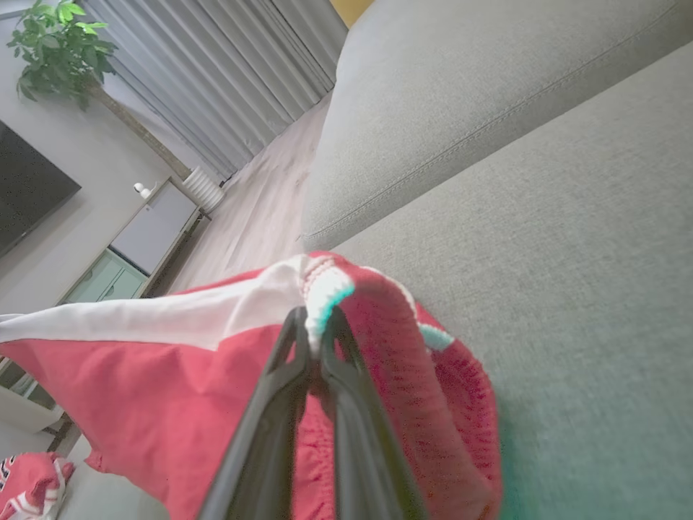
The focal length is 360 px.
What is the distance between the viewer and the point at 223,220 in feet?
8.884

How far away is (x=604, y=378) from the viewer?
0.134 meters

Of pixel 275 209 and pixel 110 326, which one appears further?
pixel 275 209

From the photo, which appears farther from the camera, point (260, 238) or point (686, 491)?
point (260, 238)

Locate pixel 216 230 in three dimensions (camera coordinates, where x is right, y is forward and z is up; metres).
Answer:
(-0.998, 2.673, 0.230)

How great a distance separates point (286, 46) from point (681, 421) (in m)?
3.706

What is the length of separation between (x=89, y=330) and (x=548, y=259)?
0.255 metres

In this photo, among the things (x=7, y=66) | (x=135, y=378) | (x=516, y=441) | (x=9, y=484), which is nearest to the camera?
(x=516, y=441)

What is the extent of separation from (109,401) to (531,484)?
197 mm

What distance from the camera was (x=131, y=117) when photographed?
2956mm

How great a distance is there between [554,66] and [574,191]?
0.897 ft

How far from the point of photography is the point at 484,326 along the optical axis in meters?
0.180

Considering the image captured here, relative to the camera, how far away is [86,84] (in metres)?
2.763

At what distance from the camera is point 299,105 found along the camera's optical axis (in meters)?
3.526

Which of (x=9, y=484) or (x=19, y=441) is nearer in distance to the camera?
(x=9, y=484)

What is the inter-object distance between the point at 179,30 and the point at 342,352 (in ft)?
13.159

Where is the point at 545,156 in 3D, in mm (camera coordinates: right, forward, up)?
(133, 258, 69)

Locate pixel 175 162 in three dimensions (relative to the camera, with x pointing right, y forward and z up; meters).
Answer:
(-1.560, 3.177, 0.893)

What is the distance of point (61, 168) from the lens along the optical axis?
2.461 meters

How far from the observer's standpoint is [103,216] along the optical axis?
256.9 centimetres

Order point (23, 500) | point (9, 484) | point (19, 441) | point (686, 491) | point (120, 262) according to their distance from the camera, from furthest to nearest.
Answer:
point (120, 262), point (19, 441), point (9, 484), point (23, 500), point (686, 491)

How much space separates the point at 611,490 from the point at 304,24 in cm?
367.2

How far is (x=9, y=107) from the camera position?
7.654ft
